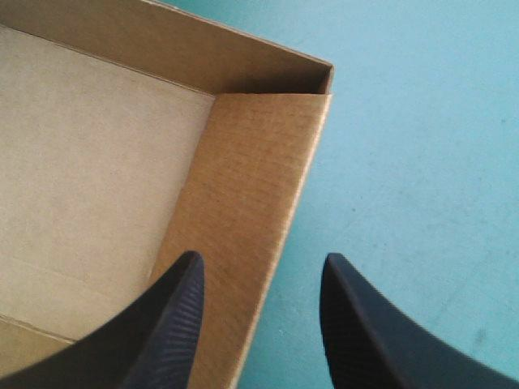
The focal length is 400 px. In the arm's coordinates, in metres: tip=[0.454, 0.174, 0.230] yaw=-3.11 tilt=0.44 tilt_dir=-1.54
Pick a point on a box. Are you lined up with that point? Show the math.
Box: pixel (160, 129)
Going straight down, the gripper lands at: (262, 271)
Error right in the image ~ -0.064 m
Error up in the image ~ 0.070 m
Image right, in the arm's axes = (cos(yaw), sin(yaw)) = (cos(-3.11), sin(-3.11)) = (-1.000, -0.032)
Image up, in the arm's axes = (-sin(yaw), cos(yaw)) = (0.032, -1.000)
Move = error right * image right + error up * image up = -0.064 * (-1.000, -0.032) + 0.070 * (0.032, -1.000) = (0.066, -0.068) m
New position = tip + move = (0.454, 0.174) + (0.066, -0.068) = (0.520, 0.106) m
Length of the move = sqrt(0.066**2 + (-0.068)**2) = 0.095 m
Lined up (within 0.02 m)? 0.095 >= 0.02, so no
